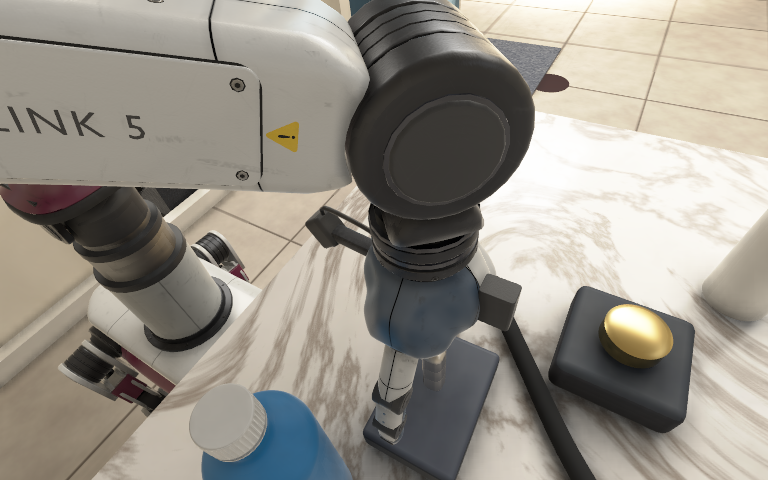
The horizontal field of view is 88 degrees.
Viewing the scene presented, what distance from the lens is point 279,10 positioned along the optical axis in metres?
0.13

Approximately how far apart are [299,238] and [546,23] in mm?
2696

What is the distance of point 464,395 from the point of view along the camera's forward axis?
37.5cm

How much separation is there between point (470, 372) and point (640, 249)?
0.29 metres

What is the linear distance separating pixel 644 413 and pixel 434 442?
7.36 inches

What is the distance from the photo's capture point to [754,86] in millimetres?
2304

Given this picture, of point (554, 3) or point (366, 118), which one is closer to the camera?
point (366, 118)

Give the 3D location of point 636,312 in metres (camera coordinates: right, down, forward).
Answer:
(0.235, 0.068, 0.371)

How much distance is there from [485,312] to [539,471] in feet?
0.72

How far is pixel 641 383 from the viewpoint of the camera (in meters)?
0.35

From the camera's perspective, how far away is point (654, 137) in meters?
0.65

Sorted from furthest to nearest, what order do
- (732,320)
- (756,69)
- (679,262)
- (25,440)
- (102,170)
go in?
(756,69) → (25,440) → (679,262) → (732,320) → (102,170)

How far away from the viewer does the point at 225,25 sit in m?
0.11

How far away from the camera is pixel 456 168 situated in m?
0.14

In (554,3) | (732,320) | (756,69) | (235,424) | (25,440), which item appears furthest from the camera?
(554,3)

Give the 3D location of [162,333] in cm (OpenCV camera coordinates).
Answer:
(-46.1, 19.4, 82.9)

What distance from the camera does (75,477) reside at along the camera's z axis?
1.22 metres

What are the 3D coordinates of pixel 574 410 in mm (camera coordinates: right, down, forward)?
(185, 166, 387)

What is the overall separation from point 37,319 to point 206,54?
193.3 cm

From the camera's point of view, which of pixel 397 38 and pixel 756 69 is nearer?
pixel 397 38

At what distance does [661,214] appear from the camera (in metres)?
0.54

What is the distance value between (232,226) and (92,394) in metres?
0.84
